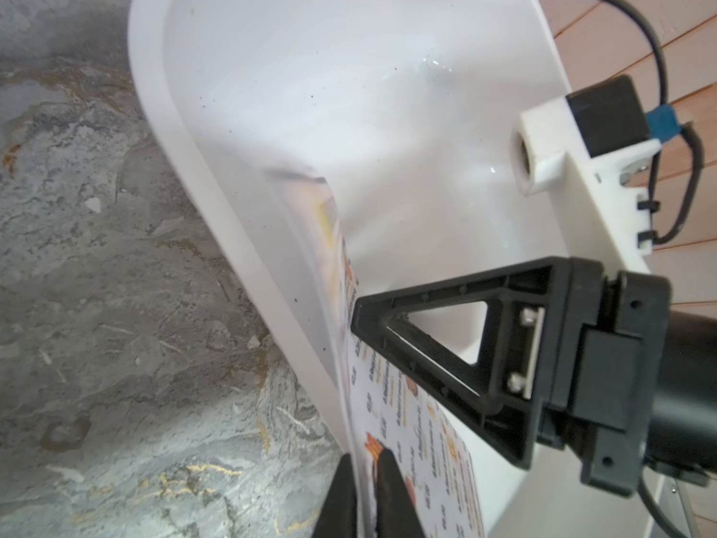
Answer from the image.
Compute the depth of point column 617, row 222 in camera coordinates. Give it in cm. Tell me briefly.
The depth at point column 617, row 222 is 13.2 centimeters.
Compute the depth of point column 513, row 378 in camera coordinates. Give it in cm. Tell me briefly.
The depth at point column 513, row 378 is 10.7 centimeters.
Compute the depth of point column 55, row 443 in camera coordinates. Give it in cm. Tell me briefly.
The depth at point column 55, row 443 is 12.2 centimeters.
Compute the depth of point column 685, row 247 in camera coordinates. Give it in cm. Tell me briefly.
The depth at point column 685, row 247 is 33.3 centimeters.
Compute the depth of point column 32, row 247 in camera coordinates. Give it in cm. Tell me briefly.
The depth at point column 32, row 247 is 12.6 centimeters.
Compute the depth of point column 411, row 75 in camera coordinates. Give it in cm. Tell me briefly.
The depth at point column 411, row 75 is 22.0 centimeters.
